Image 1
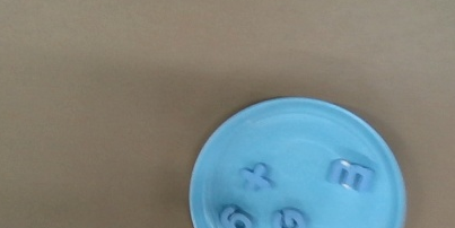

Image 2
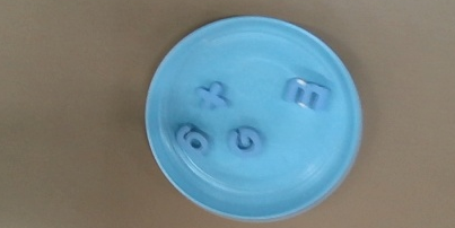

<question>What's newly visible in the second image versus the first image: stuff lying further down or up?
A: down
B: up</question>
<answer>A: down</answer>
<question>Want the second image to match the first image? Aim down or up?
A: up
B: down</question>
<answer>A: up</answer>
